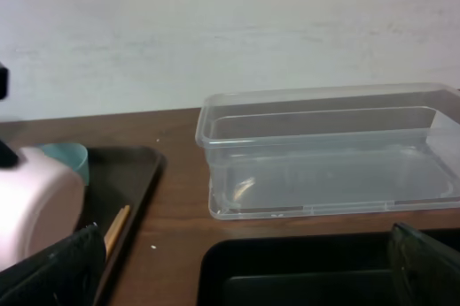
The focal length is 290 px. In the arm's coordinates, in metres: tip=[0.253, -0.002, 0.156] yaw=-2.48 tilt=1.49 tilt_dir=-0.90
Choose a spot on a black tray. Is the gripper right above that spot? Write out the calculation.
Black tray: pixel (324, 270)
Where the gripper would land: below the image
Offset right in the image ≈ 0.063 m
Offset up in the image ≈ 0.107 m
Image right, in the arm's axes = (cos(yaw), sin(yaw)) = (cos(-2.48), sin(-2.48)) = (-0.789, -0.614)
Image up, in the arm's axes = (-sin(yaw), cos(yaw)) = (0.614, -0.789)
Move = offset right × image right + offset up × image up = 0.063 × (-0.789, -0.614) + 0.107 × (0.614, -0.789) = (0.016, -0.123) m
New position = tip + move = (0.253, -0.002) + (0.016, -0.123) = (0.269, -0.125) m
Distance to move = √(0.016² + (-0.123)²) = 0.124 m
Lined up (within 0.02 m)? 0.124 ≥ 0.02, so no
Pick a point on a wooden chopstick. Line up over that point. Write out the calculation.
Wooden chopstick: pixel (112, 235)
Where the gripper would land: below the image
Offset right in the image ≈ -0.153 m
Offset up in the image ≈ 0.156 m
Image right, in the arm's axes = (cos(yaw), sin(yaw)) = (cos(-2.48), sin(-2.48)) = (-0.789, -0.614)
Image up, in the arm's axes = (-sin(yaw), cos(yaw)) = (0.614, -0.789)
Move = offset right × image right + offset up × image up = -0.153 × (-0.789, -0.614) + 0.156 × (0.614, -0.789) = (0.217, -0.029) m
New position = tip + move = (0.253, -0.002) + (0.217, -0.029) = (0.470, -0.031) m
Distance to move = √(0.217² + (-0.029)²) = 0.219 m
Lined up already (within 0.02 m)? 0.219 ≥ 0.02, so no
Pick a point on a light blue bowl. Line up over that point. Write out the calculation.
Light blue bowl: pixel (68, 152)
Where the gripper would land: below the image
Offset right in the image ≈ -0.259 m
Offset up in the image ≈ 0.287 m
Image right, in the arm's axes = (cos(yaw), sin(yaw)) = (cos(-2.48), sin(-2.48)) = (-0.789, -0.614)
Image up, in the arm's axes = (-sin(yaw), cos(yaw)) = (0.614, -0.789)
Move = offset right × image right + offset up × image up = -0.259 × (-0.789, -0.614) + 0.287 × (0.614, -0.789) = (0.381, -0.067) m
New position = tip + move = (0.253, -0.002) + (0.381, -0.067) = (0.634, -0.069) m
Distance to move = √(0.381² + (-0.067)²) = 0.387 m
Lined up already (within 0.02 m)? 0.387 ≥ 0.02, so no
